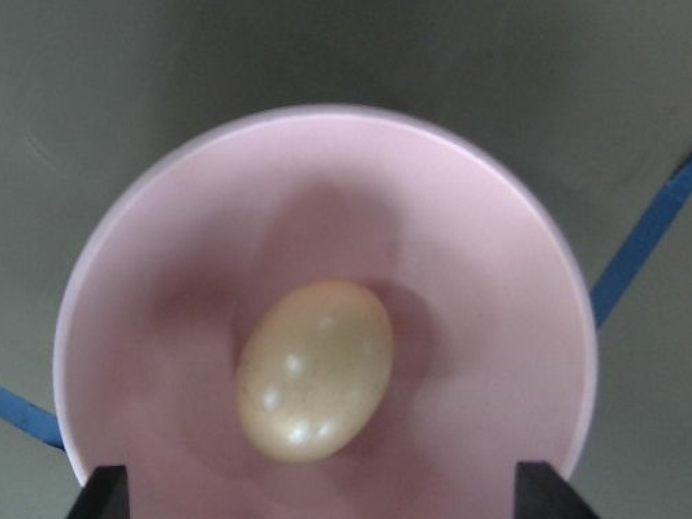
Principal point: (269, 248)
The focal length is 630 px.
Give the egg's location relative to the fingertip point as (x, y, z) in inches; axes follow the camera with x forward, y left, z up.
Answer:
(0.7, 0.0, 1.0)
